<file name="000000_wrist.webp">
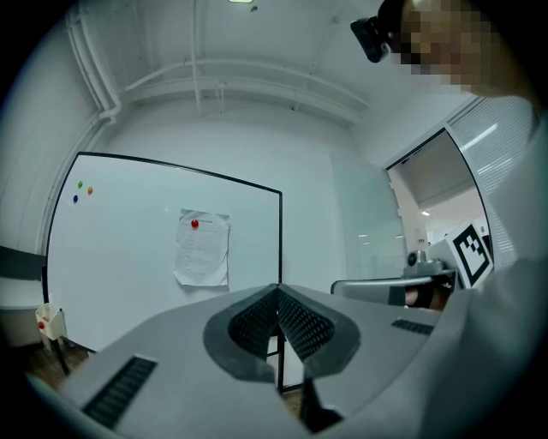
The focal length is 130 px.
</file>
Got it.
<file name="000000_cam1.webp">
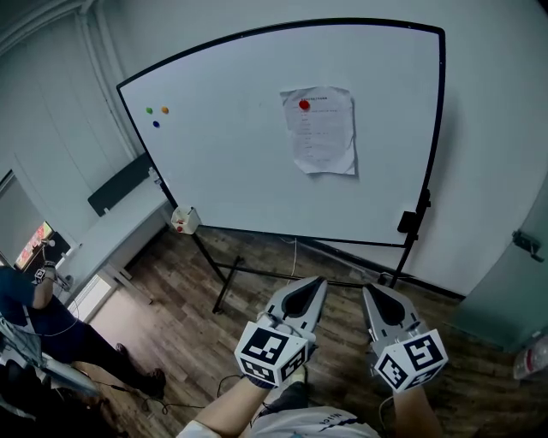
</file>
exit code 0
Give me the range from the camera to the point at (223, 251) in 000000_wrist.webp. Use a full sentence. The point at (223, 251) in 000000_wrist.webp appears at a camera distance of 19.9 inches.
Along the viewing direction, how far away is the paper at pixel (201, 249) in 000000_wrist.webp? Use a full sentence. The range from the camera to the paper at pixel (201, 249) in 000000_wrist.webp is 18.1 inches.
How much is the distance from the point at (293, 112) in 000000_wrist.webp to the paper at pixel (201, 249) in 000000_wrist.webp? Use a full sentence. The actual distance between the point at (293, 112) in 000000_wrist.webp and the paper at pixel (201, 249) in 000000_wrist.webp is close to 79.2 inches.
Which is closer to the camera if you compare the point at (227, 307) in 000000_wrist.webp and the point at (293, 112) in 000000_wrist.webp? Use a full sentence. Between the point at (227, 307) in 000000_wrist.webp and the point at (293, 112) in 000000_wrist.webp, the one more in the foreground is the point at (227, 307) in 000000_wrist.webp.
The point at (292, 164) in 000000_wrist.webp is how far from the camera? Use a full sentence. Measured from the camera, the point at (292, 164) in 000000_wrist.webp is 49.1 inches away.
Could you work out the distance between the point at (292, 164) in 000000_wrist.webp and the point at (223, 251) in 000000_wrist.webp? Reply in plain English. Straight-line distance, the point at (292, 164) in 000000_wrist.webp to the point at (223, 251) in 000000_wrist.webp: 42.4 inches.
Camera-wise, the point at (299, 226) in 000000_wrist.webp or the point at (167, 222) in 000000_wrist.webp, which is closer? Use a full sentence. Between the point at (299, 226) in 000000_wrist.webp and the point at (167, 222) in 000000_wrist.webp, the one closer to the camera is the point at (167, 222) in 000000_wrist.webp.
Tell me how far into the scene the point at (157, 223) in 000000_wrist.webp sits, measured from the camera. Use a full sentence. The estimated depth of the point at (157, 223) in 000000_wrist.webp from the camera is 15.3 inches.
